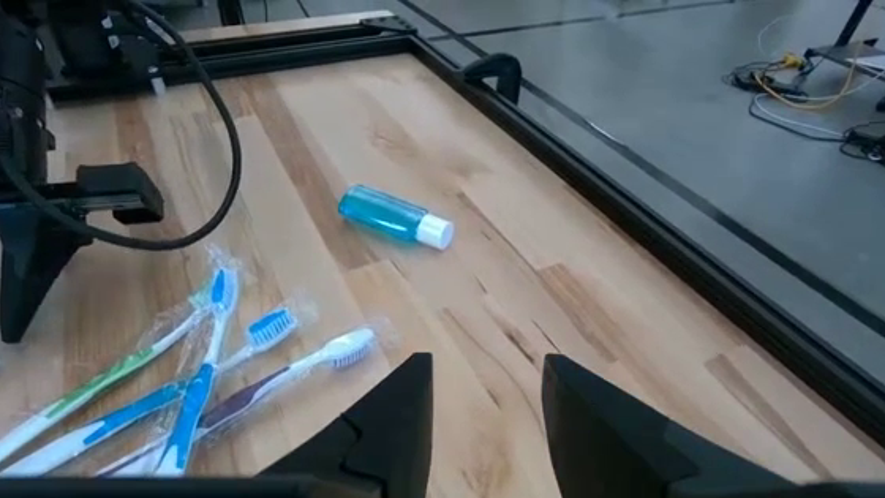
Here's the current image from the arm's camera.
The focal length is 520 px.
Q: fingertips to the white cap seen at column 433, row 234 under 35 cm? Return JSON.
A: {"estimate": true}
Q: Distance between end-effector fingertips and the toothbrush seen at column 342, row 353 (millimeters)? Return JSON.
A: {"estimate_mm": 203}
